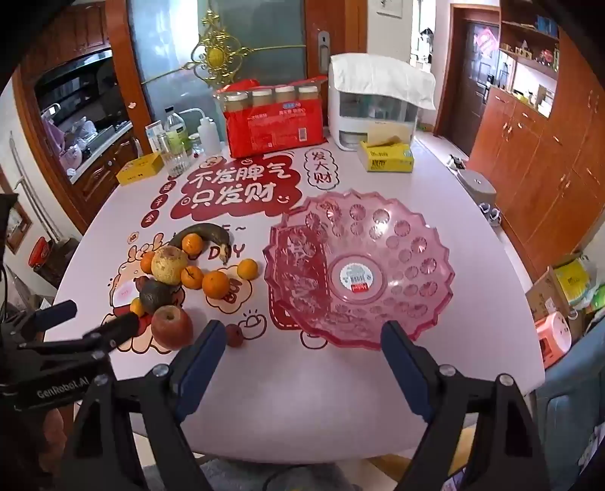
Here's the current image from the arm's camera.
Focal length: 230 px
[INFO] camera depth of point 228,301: 13.8 in.
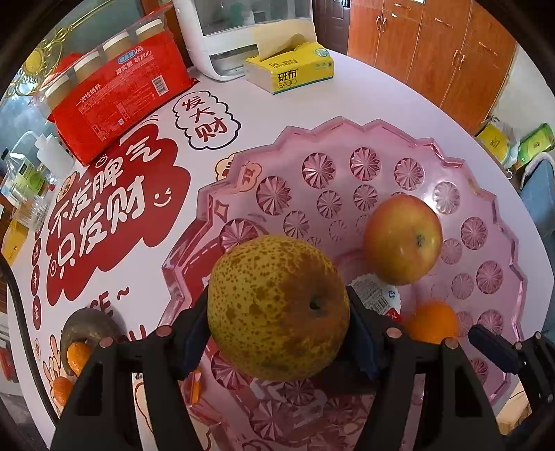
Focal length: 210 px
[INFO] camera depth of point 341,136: 6.1 in.
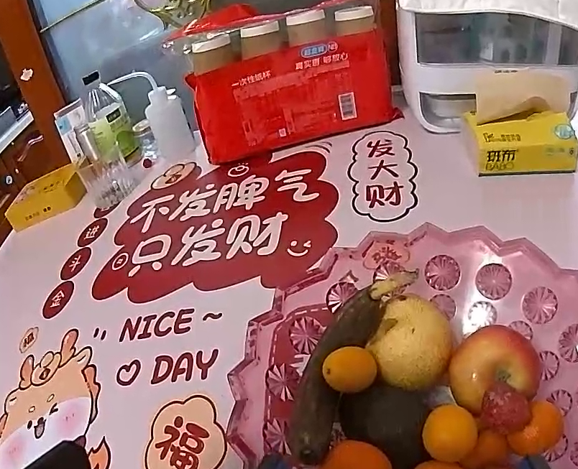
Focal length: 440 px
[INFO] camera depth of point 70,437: 14.6 in.
